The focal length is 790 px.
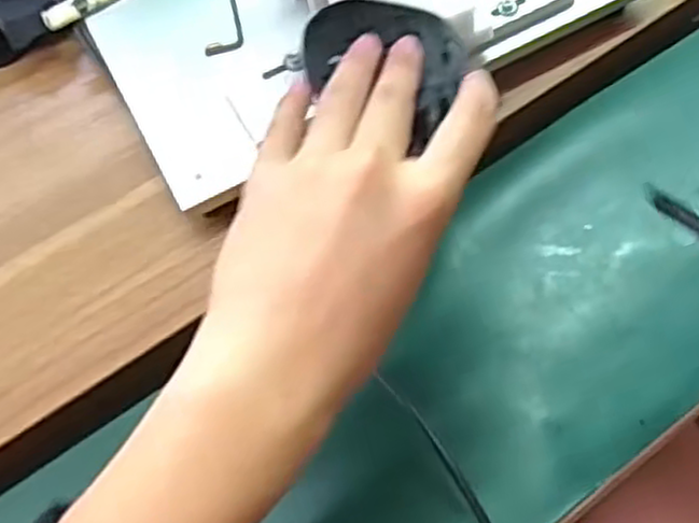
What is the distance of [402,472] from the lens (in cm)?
39.0

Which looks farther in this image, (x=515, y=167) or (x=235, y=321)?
(x=515, y=167)

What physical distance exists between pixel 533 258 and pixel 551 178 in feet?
0.176

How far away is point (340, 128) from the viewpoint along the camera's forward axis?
0.307m

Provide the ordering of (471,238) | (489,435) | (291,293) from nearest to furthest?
(291,293) < (489,435) < (471,238)

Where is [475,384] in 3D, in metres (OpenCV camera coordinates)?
(0.065, 0.063, 0.400)

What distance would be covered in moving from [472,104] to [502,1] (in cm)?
16.7

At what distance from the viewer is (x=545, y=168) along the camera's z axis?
0.450 m

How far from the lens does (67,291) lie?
421 millimetres

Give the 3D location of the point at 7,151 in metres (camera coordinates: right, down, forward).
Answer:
(-0.199, -0.065, 0.487)

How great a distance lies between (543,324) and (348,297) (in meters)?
0.168

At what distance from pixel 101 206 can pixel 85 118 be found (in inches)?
2.67

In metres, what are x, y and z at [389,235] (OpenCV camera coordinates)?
(0.015, -0.009, 0.280)

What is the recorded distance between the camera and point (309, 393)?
0.917ft

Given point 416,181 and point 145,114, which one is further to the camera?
point 145,114

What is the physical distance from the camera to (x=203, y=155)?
0.429 metres

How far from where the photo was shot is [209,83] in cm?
45.4

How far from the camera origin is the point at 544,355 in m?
0.401

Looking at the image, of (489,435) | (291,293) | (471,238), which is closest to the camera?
(291,293)

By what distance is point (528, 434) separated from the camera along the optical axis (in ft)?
1.250

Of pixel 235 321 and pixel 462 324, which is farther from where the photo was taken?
pixel 462 324

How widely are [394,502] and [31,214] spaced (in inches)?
10.08

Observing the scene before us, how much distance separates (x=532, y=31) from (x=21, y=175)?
0.306 metres
